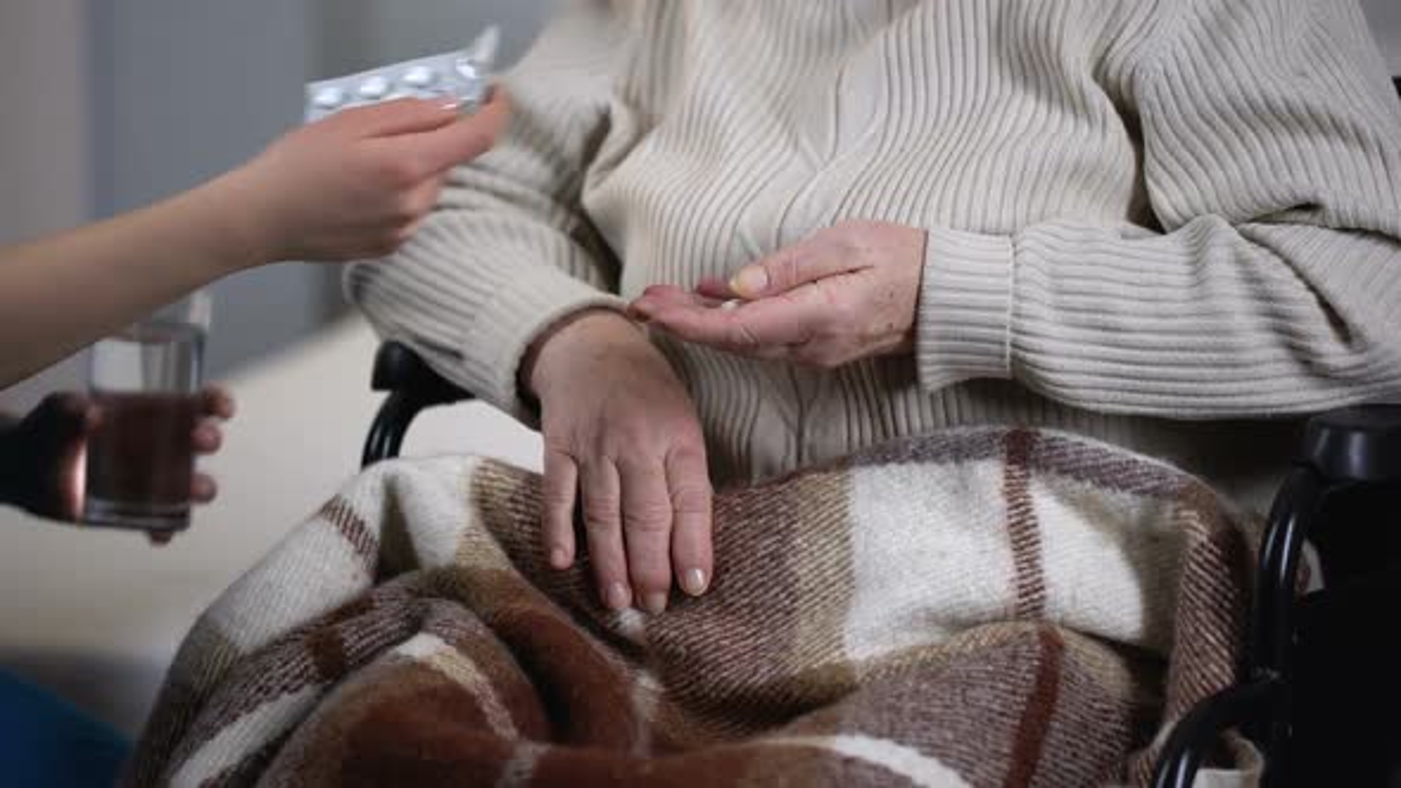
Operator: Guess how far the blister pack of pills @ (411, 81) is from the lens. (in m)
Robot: 1.264 m
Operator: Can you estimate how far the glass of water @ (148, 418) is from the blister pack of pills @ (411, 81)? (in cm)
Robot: 25.2 cm
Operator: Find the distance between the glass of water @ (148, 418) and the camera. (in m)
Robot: 1.335 m
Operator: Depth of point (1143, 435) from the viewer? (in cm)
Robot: 126.4 cm
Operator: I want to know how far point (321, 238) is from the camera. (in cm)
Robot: 121.8 cm
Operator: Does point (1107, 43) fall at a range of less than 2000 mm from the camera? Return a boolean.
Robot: true
